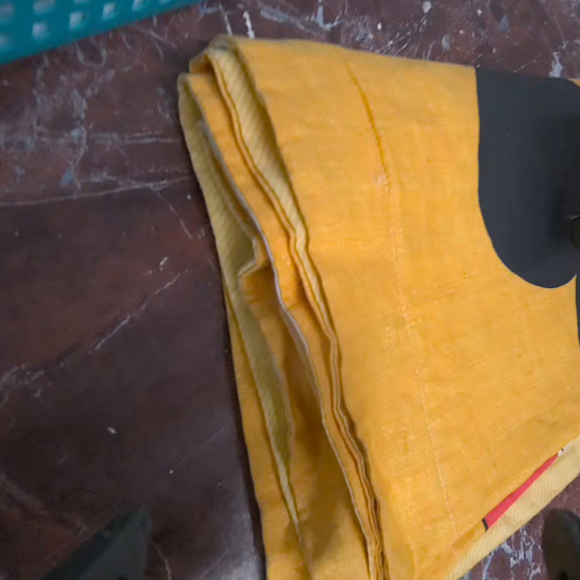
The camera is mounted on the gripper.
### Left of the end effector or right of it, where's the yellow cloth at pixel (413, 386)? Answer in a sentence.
For the yellow cloth, it's right.

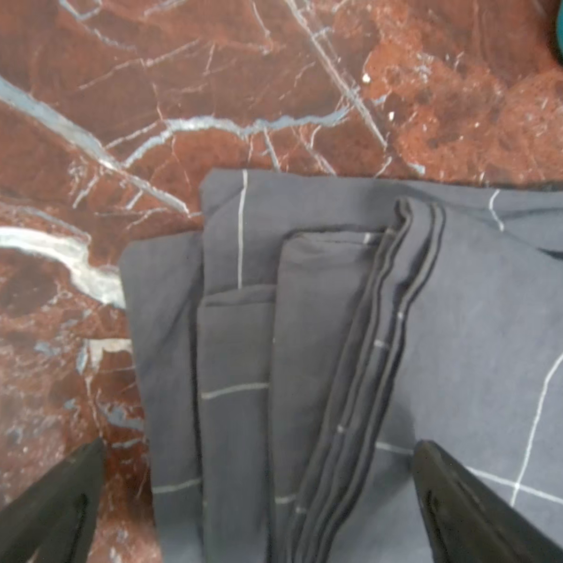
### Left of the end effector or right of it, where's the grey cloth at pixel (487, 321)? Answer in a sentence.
For the grey cloth at pixel (487, 321), it's right.

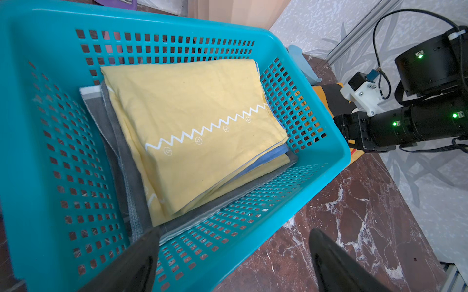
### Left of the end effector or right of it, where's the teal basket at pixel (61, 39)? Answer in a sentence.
For the teal basket, it's left.

